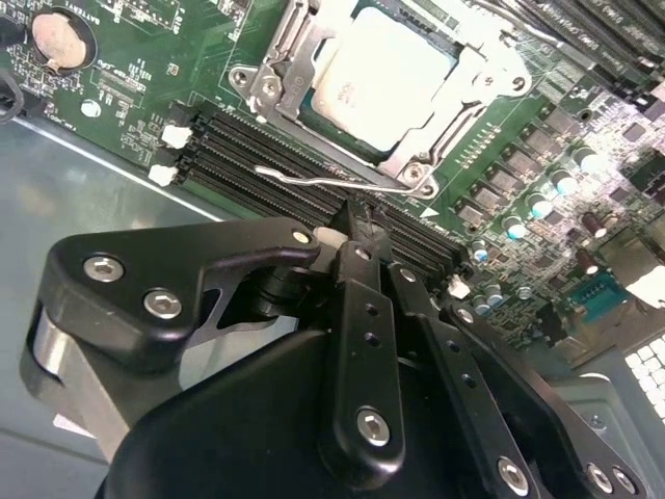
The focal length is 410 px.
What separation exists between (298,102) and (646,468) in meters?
0.198

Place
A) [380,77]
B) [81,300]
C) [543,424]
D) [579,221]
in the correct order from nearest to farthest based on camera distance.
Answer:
[81,300], [543,424], [380,77], [579,221]

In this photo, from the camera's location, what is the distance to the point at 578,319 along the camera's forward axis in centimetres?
21.7

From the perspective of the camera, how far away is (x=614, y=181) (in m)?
0.179

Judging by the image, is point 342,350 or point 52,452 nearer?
point 342,350

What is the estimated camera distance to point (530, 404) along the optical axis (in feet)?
0.304

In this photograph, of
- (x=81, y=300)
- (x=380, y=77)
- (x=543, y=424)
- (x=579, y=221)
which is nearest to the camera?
(x=81, y=300)

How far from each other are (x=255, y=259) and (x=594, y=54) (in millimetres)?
146

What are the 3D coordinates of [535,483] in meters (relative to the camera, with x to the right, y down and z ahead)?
(0.033, 0.038, 0.065)

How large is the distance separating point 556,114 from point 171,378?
0.161 metres

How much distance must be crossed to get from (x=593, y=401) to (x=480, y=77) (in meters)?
0.148

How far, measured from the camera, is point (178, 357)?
7.0 centimetres

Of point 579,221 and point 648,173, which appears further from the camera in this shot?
point 579,221

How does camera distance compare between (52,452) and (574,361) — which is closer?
(52,452)

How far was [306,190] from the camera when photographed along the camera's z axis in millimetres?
192

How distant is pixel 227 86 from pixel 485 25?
0.333 ft

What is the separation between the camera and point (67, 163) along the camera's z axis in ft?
0.576

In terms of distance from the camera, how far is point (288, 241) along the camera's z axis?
106mm

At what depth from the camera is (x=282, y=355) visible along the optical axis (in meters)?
0.077

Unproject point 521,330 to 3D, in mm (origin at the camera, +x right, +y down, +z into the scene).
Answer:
(111, 48, 238)

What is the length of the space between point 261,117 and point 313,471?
0.466 feet

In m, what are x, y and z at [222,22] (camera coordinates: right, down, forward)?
(-0.040, -0.085, 0.154)

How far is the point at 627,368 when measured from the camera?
0.619 feet
